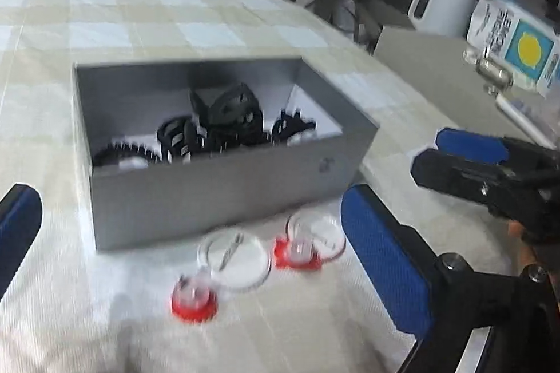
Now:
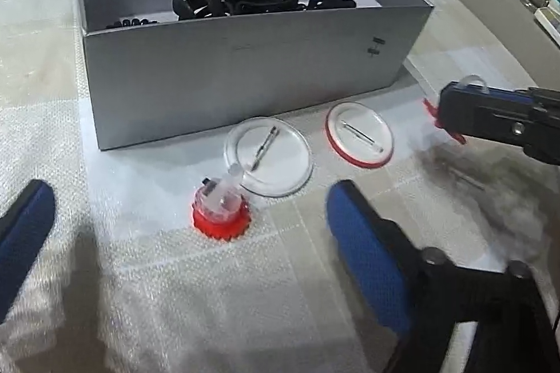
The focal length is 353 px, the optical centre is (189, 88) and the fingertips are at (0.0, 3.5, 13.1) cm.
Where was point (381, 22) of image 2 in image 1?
[331, 146]
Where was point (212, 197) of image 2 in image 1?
[186, 291]
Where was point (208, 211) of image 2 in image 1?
[183, 302]
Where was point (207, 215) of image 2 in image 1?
[182, 305]
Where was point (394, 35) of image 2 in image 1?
[344, 155]
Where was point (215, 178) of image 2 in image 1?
[189, 276]
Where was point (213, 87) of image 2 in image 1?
[188, 207]
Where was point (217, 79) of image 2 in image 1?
[192, 201]
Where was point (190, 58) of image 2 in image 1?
[169, 189]
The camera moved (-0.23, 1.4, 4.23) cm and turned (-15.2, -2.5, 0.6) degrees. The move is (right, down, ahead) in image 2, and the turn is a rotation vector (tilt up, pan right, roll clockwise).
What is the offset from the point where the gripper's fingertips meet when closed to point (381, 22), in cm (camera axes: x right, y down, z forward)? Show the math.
Match in image 1: (331, 146)
Lens distortion: too large to triangulate
Depth by eye ≈ 15.2 cm
Right of the camera ≈ 9.4 cm
Down from the camera ≈ -3.3 cm
Offset = (right, down, depth) − fingertips = (9.4, -3.3, 15.2) − (0.0, 3.5, 13.1) = (9.4, -6.8, 2.1) cm
Between the fingers? no
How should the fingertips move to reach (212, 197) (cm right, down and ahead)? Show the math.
Match in image 1: (186, 291)
Lens distortion: too large to triangulate
Depth by eye ≈ 12.9 cm
Right of the camera = (x − centre x) × depth / focal length = (212 − 189) × 12.9 / 353 = 0.8 cm
Down from the camera = (y − centre y) × depth / focal length = (197 − 88) × 12.9 / 353 = 4.0 cm
Offset = (right, down, depth) − fingertips = (0.8, 4.0, 12.9) − (0.0, 3.5, 13.1) = (0.8, 0.5, -0.2) cm
Between the fingers? yes
